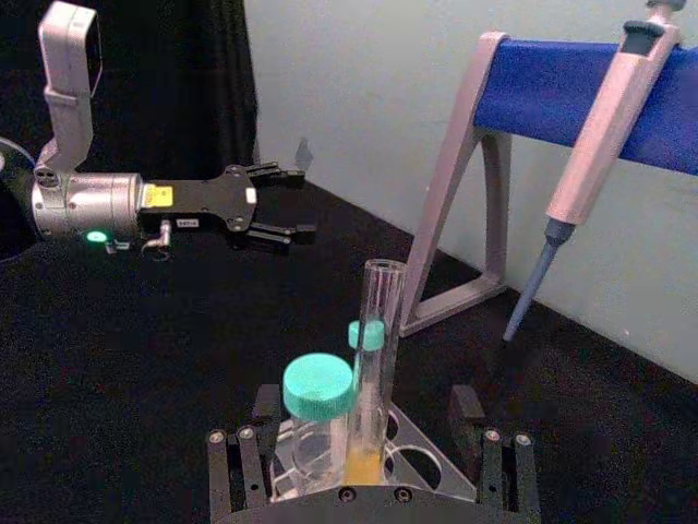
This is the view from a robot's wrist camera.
Question: Say the depth of the spot at (690, 158).
A. 53.3 cm B. 5.2 cm C. 24.6 cm D. 11.3 cm
Answer: C

Question: Check whether the distance from the camera to the spot at (618, 64) exceeds 60 cm.
A. No B. Yes
Answer: A

Question: Is the camera closer to the spot at (448, 432) than to the spot at (236, 48)?
A. Yes B. No
Answer: A

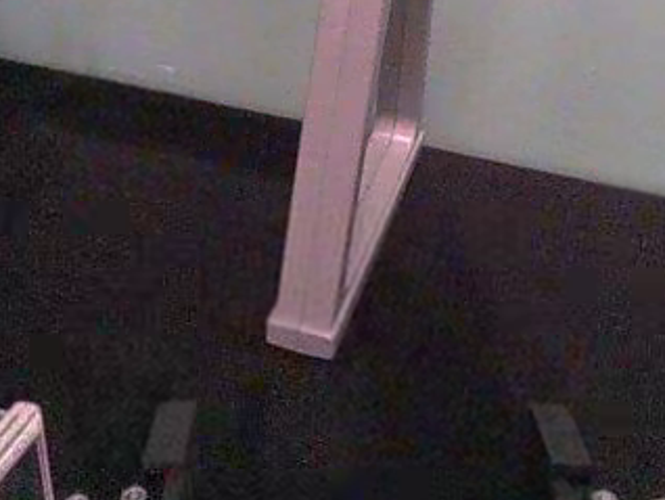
Question: Say the depth of the spot at (594, 67).
A. 24.0 cm B. 39.6 cm C. 14.5 cm
Answer: B

Question: Check whether the distance from the camera to the spot at (297, 281) exceeds 13 cm.
A. No B. Yes
Answer: B

Question: Is the camera closer to the spot at (164, 51) than to the spot at (640, 323)?
A. Yes B. No
Answer: B

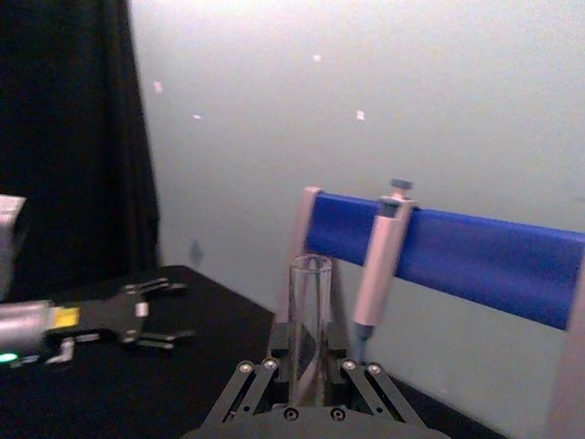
Question: Say the depth of the spot at (224, 69).
A. 15.2 cm B. 69.2 cm C. 32.4 cm
Answer: B

Question: Check whether the distance from the camera to the spot at (91, 35) exceeds 65 cm.
A. No B. Yes
Answer: B

Question: Is the camera closer to the spot at (220, 213) than to the spot at (277, 105)?
A. Yes B. No
Answer: B

